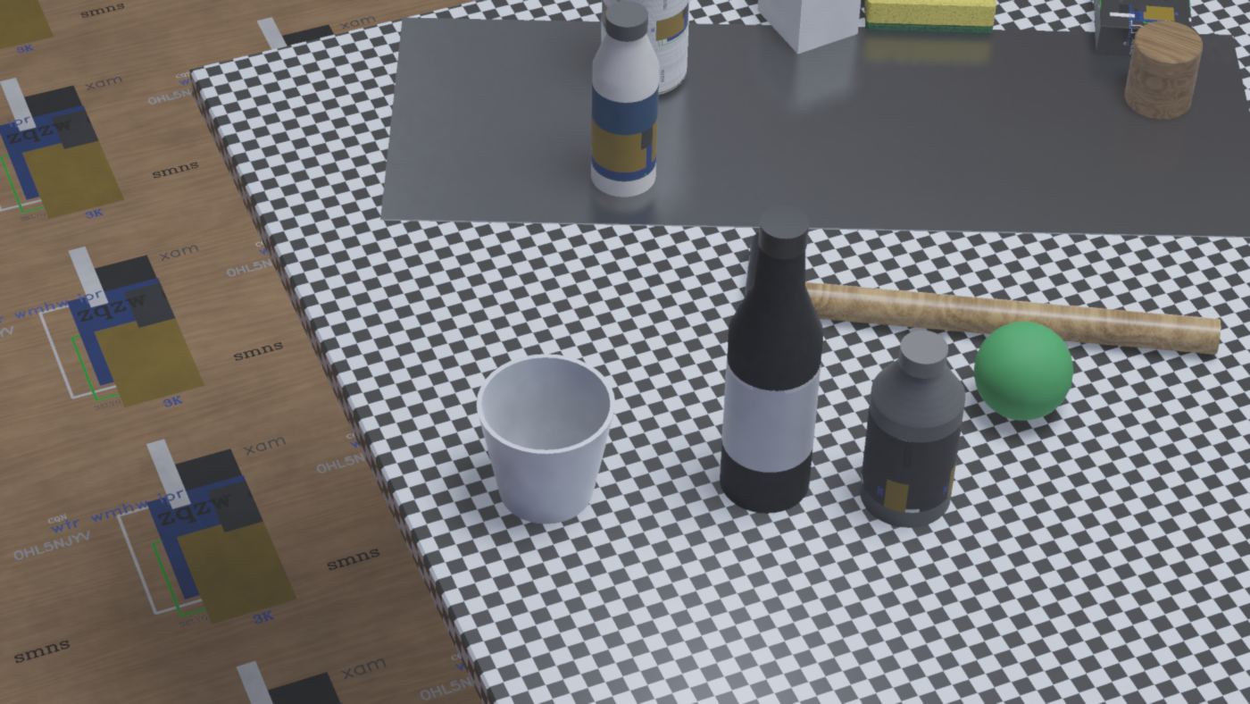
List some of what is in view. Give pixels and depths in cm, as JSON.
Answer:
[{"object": "hammer", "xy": [1005, 314], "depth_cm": 194.8}, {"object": "bottle", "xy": [772, 374], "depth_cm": 175.3}]

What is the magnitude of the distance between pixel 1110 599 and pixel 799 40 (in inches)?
22.72

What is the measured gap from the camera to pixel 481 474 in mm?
1864

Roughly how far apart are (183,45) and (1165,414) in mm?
1657

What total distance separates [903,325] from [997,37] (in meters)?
0.346

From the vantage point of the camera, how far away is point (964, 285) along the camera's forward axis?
2002mm

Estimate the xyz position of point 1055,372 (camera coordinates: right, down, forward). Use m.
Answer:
(0.286, 0.013, 1.866)

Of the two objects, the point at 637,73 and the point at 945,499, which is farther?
the point at 637,73

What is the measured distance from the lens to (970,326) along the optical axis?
6.406 feet

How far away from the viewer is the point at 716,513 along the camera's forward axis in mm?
1843

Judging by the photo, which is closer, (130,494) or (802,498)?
(802,498)

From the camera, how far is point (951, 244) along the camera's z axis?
203.2cm

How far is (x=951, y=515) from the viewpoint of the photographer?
1845 mm

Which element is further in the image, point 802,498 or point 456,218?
point 456,218

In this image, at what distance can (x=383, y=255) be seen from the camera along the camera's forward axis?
6.605ft

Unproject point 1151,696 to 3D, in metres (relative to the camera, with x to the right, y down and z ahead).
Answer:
(0.327, 0.214, 1.741)

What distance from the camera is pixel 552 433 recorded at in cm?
186.3

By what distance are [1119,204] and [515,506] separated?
1.763 ft
